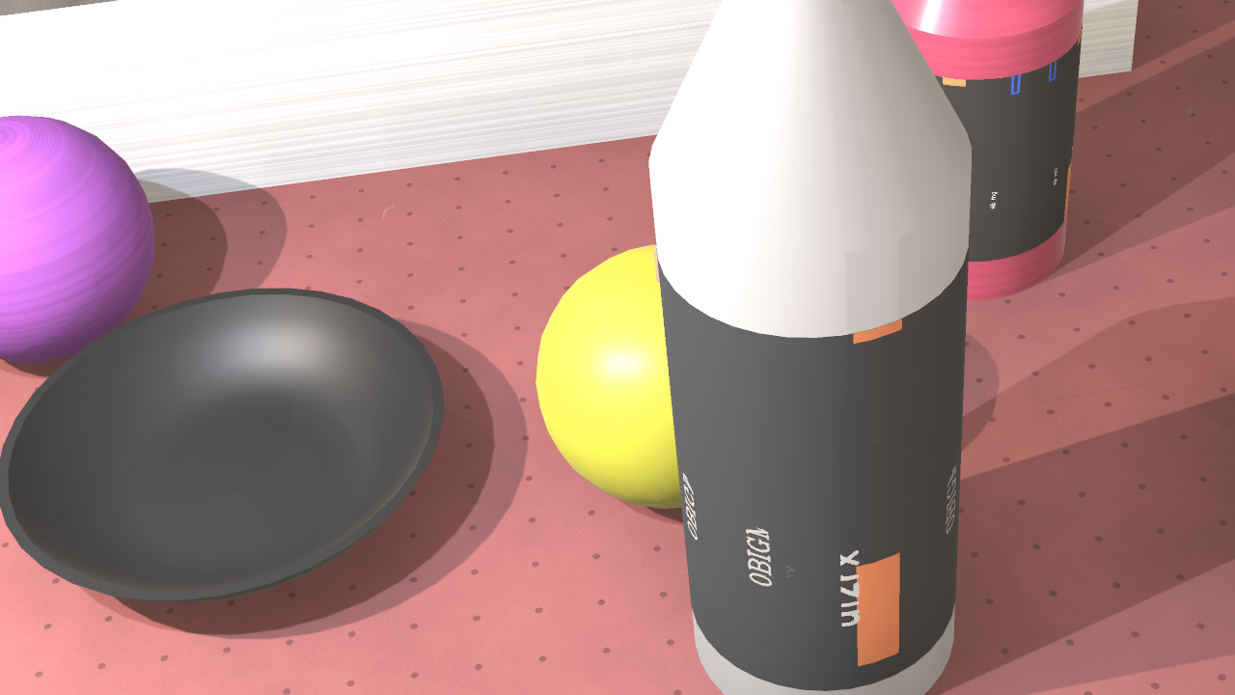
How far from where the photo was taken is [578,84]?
0.639 m

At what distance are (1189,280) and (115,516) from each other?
12.55 inches

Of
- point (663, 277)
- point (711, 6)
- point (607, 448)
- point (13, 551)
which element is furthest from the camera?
point (711, 6)

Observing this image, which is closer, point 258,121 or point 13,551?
point 13,551

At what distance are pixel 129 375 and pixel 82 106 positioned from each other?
0.365 ft

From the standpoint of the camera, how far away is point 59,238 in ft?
1.794

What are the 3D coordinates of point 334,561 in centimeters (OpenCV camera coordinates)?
(-7.6, 5.8, 51.8)

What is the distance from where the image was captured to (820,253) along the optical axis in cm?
36.6

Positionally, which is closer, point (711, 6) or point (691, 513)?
point (691, 513)

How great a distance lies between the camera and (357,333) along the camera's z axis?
22.07 inches

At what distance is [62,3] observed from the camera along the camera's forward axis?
72.7 centimetres

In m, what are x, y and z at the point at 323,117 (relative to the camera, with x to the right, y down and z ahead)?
(-0.097, -0.076, 0.637)

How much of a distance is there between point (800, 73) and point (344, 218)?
11.98 inches

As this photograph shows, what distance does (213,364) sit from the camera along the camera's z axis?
22.38 inches

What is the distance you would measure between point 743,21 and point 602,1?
0.265 meters

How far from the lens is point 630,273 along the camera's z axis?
0.496m

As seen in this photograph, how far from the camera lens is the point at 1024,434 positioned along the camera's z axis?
531mm

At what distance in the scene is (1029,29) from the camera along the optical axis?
0.516 m

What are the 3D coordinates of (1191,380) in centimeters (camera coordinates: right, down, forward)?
(16.1, 0.9, 54.1)

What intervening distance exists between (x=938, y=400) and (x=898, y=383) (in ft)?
0.055

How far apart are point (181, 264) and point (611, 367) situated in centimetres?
20.2

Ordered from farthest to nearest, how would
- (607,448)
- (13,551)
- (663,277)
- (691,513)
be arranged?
1. (13,551)
2. (607,448)
3. (691,513)
4. (663,277)

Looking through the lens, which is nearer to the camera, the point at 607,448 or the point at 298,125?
the point at 607,448
